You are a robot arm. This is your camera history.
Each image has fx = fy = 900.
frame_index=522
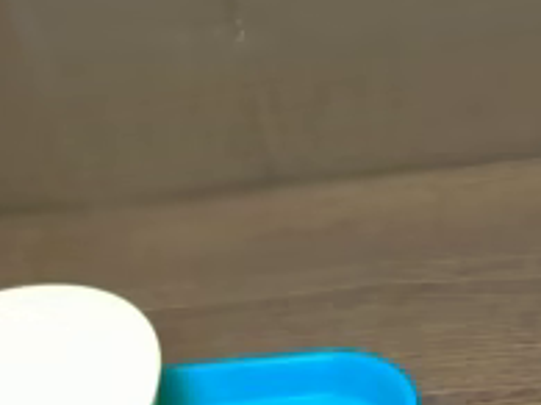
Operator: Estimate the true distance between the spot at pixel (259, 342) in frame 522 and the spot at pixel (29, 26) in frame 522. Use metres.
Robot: ~0.300m
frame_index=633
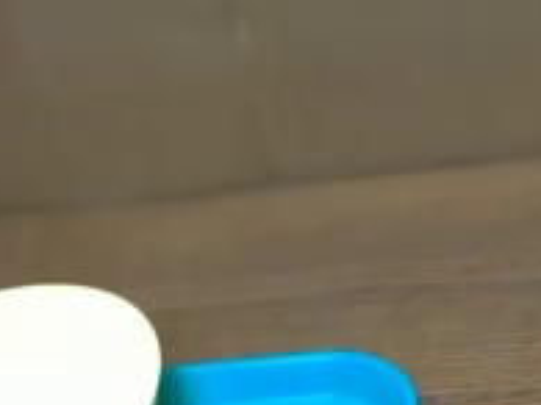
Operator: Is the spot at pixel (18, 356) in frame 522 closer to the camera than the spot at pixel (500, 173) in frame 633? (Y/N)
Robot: Y
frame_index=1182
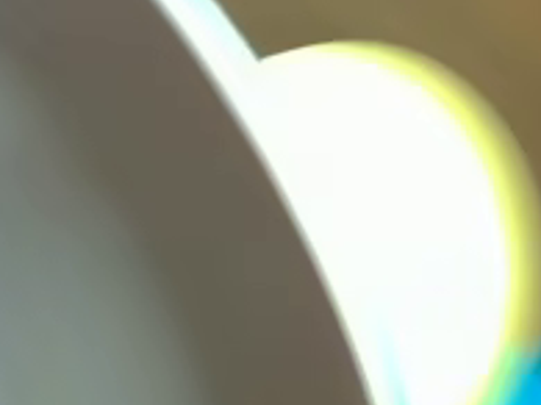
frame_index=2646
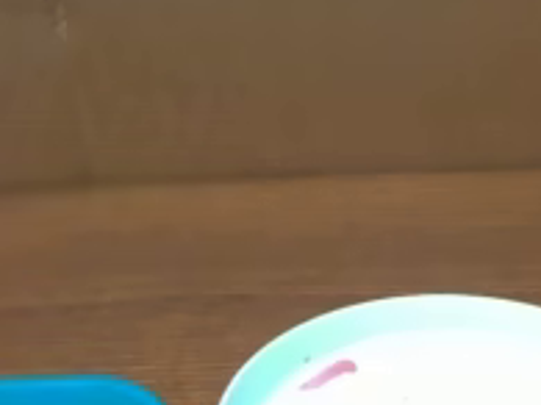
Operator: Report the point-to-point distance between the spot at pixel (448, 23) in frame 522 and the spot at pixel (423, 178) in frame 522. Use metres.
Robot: ~0.106m
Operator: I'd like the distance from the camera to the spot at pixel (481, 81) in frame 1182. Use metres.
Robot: ~0.466m
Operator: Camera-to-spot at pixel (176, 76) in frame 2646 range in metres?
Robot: ~0.619m
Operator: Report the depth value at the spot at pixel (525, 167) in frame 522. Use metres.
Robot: ~0.588m
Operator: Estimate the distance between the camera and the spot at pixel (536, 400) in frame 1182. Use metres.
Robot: ~0.437m
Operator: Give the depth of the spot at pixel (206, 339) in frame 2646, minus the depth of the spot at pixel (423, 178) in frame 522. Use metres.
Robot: -0.141m
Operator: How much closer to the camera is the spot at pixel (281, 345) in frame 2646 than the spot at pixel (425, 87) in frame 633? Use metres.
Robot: 0.203m
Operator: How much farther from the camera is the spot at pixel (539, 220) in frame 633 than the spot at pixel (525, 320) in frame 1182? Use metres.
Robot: 0.074m
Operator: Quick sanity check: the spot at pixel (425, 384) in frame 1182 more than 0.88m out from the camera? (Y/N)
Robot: N
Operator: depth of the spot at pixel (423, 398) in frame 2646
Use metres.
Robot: ~0.381m
